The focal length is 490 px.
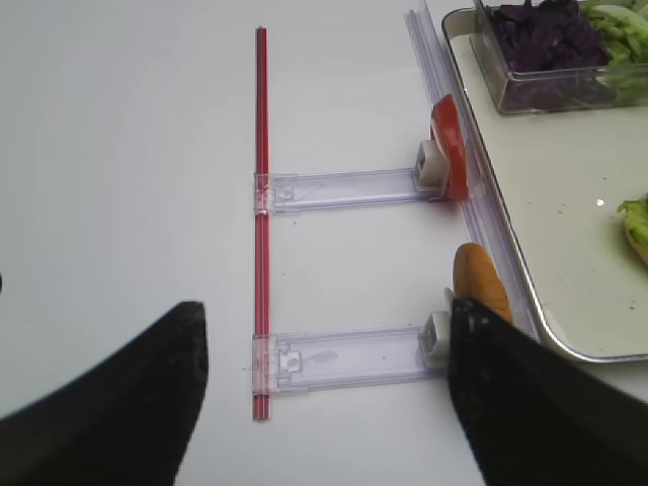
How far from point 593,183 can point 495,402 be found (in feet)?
1.219

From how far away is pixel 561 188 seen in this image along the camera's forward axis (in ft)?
1.331

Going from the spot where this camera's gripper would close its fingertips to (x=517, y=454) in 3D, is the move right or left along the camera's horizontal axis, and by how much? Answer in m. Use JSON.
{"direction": "right", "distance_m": 0.031}

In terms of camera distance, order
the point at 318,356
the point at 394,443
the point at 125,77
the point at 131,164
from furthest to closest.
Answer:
the point at 125,77, the point at 131,164, the point at 318,356, the point at 394,443

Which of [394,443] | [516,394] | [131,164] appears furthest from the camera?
[131,164]

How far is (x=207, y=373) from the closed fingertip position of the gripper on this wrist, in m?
0.031

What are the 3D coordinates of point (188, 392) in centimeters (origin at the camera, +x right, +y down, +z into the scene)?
(-2.9, 3.6, 10.5)

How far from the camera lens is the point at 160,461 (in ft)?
0.297

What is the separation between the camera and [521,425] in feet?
0.267

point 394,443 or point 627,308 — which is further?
point 627,308

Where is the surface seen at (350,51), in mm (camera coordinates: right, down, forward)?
(26, -172, 508)

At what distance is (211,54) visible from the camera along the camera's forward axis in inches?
20.07

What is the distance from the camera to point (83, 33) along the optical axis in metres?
0.533

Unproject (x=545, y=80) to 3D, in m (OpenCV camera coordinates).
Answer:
(0.187, -0.118, 0.425)

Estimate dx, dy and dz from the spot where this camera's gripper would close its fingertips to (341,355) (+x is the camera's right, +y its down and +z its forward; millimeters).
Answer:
(10, 64, 213)

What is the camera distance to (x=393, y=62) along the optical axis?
496 mm

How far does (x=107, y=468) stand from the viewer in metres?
0.069

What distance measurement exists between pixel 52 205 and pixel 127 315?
127mm

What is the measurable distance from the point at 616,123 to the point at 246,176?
12.95 inches

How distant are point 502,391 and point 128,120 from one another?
445mm

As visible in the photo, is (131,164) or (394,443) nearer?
(394,443)

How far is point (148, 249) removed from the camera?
1.259 ft

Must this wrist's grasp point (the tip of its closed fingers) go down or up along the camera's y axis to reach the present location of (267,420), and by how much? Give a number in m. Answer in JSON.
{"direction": "down", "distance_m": 0.098}

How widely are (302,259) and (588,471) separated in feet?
1.046

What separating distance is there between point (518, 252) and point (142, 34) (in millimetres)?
434

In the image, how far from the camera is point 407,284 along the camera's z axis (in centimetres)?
36.2

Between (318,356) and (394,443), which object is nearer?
(394,443)
